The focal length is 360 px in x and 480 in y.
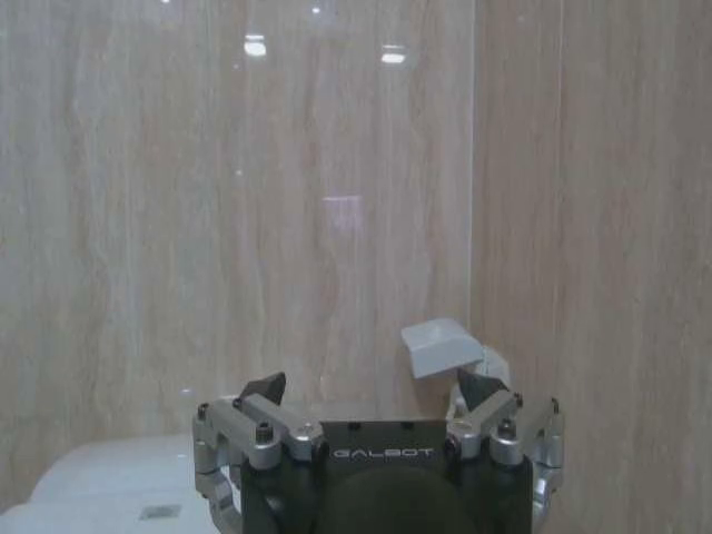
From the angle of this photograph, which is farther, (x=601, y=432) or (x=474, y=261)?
(x=474, y=261)

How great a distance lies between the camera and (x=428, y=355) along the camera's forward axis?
19.74 inches

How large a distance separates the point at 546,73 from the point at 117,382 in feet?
2.292

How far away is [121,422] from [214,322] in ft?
0.613

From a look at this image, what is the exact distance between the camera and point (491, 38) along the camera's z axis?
564 millimetres

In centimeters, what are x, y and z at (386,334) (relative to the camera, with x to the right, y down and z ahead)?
(5.0, 7.9, 63.0)

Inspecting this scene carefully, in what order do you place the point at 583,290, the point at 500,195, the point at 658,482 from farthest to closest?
the point at 500,195
the point at 583,290
the point at 658,482

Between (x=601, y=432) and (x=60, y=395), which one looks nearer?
(x=601, y=432)

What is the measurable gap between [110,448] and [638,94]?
2.375 feet

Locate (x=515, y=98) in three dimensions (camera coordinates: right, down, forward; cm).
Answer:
(21.5, -17.8, 49.1)

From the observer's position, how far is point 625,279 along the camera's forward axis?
30.7 cm

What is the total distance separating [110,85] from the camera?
22.91 inches

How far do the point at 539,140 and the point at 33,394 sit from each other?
782mm

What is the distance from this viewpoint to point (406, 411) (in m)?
0.636

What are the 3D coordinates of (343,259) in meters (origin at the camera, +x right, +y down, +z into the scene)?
(-0.025, -0.018, 0.621)

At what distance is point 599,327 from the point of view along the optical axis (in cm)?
33.6

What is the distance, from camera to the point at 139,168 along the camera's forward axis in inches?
23.08

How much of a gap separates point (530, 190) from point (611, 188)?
0.435 feet

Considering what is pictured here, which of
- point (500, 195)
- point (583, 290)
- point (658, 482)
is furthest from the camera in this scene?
point (500, 195)

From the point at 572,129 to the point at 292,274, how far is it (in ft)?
1.393

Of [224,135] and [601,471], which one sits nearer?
[601,471]

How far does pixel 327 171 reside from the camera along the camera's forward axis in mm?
618

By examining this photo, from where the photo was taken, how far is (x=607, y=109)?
1.082ft
